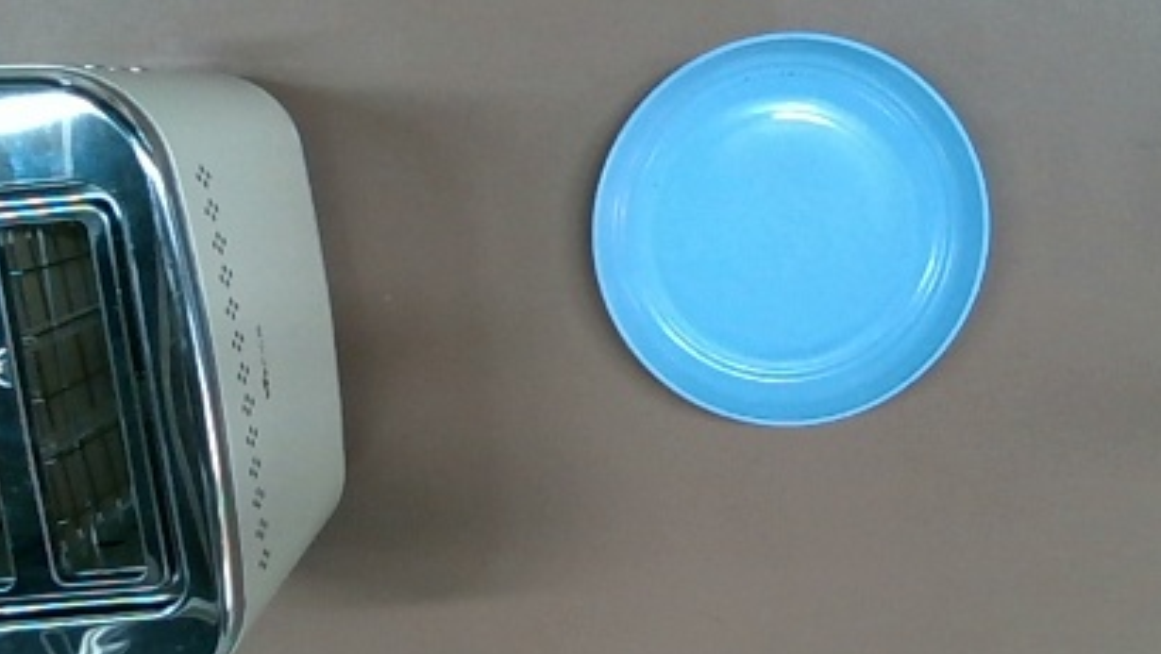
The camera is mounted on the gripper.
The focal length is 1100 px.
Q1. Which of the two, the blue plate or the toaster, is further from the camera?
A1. the blue plate

